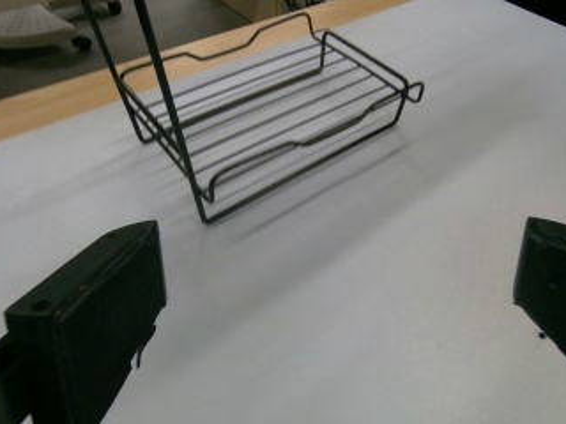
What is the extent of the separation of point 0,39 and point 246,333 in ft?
5.719

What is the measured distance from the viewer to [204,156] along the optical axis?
0.316 metres

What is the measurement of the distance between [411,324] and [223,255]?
126 mm

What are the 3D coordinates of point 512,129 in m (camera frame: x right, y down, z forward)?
(0.212, -0.076, 0.345)

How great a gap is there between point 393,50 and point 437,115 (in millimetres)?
124

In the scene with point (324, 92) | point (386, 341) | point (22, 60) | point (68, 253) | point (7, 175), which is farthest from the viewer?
point (22, 60)

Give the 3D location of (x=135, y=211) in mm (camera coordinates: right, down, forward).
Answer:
(-106, -1, 279)

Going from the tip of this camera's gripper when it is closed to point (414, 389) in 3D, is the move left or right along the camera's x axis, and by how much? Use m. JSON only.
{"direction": "right", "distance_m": 0.057}

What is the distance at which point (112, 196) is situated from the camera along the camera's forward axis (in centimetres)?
28.8

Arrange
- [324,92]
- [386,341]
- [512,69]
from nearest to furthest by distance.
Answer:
[386,341] < [324,92] < [512,69]

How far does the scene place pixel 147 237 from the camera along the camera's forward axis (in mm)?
83

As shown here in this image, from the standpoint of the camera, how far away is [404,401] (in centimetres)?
20.0

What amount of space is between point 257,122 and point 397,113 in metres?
0.126

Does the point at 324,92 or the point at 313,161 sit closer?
the point at 313,161

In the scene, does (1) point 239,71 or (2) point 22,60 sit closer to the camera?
(1) point 239,71

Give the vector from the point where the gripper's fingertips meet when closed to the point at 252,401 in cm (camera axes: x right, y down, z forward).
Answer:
(-3.1, 9.1, 8.7)

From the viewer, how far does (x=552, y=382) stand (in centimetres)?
20.5

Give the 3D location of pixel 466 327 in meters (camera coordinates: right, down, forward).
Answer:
(0.110, 0.069, 0.225)

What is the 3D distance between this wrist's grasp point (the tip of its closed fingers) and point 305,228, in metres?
0.158

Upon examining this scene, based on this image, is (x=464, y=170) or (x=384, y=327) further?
(x=464, y=170)

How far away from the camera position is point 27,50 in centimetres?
158.5

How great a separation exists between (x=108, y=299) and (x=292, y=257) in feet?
0.629

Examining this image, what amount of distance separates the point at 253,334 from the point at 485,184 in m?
0.216

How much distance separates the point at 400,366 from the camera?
0.211 meters

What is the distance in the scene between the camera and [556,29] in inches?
18.96

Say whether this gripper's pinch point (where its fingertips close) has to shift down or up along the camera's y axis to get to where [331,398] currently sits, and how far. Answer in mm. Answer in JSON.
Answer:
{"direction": "down", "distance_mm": 91}

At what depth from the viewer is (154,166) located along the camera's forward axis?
30.8 centimetres
